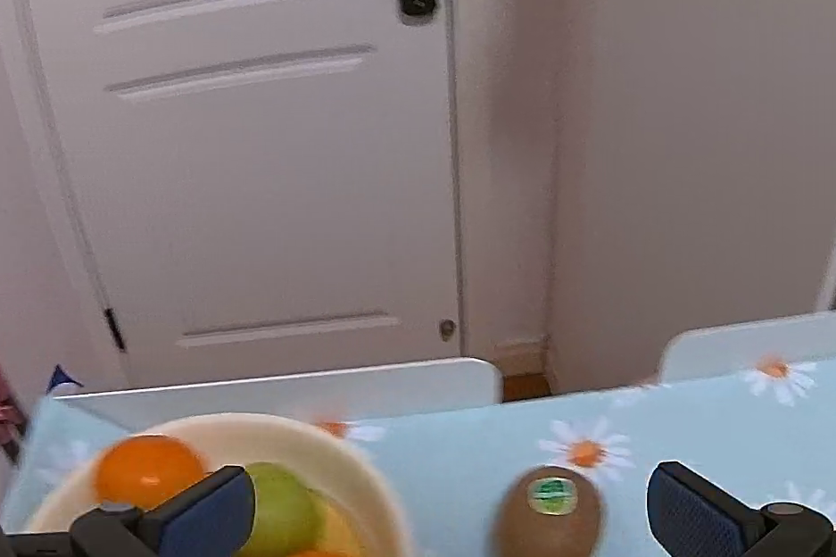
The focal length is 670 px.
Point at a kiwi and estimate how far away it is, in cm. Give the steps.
Location: (550, 511)
Edges: (496, 515), (595, 548)
Span in the image = √((595 - 496)² + (548 - 515)²) = 104 px
Real span ≈ 4.8 cm
Depth = focal length · real span / span in the image = 670 · 4.8 / 104 = 30.9 cm
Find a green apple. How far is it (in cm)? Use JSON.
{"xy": [288, 515], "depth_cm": 27.7}
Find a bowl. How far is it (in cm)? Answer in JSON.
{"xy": [333, 467], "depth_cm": 32.6}
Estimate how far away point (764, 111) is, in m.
0.522
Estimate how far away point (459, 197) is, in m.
1.263
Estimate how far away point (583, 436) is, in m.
0.369
